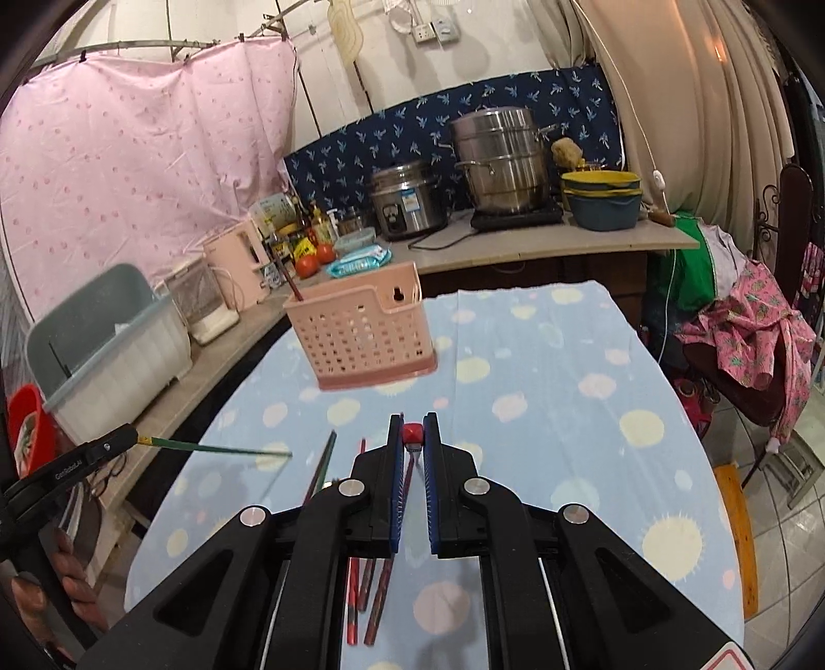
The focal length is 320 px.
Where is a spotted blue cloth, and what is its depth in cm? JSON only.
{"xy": [545, 385], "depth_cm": 36.5}
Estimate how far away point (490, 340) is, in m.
0.48
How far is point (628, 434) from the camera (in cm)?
26.7
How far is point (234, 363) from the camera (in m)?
0.60
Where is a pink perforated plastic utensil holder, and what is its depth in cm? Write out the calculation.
Pixel: (362, 331)
Endpoints: (348, 277), (374, 384)
Apparent size = √((374 − 348)² + (384 − 277)²) = 110 px
Real size ≈ 15.9 cm
Distance = focal length × real size ÷ apparent size = 320 × 15.9 ÷ 110 = 46.3 cm
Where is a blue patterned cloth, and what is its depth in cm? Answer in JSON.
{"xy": [333, 168], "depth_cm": 124.5}
